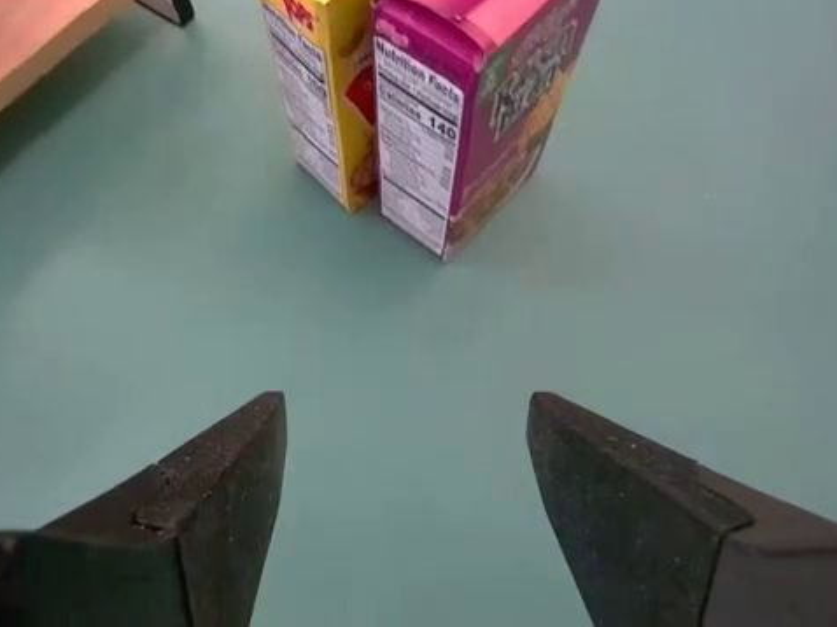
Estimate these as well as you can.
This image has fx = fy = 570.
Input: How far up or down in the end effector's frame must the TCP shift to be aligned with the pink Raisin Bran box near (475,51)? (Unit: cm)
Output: Up by 7.1 cm.
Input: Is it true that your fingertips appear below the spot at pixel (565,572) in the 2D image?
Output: No.
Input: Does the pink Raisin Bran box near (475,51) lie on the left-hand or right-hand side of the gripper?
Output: right
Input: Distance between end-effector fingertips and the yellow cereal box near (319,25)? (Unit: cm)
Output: About 13.2 cm.
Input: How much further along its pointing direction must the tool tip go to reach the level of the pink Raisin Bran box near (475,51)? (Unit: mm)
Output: Approx. 74 mm.
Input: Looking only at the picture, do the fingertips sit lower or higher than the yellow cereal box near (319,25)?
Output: Lower.
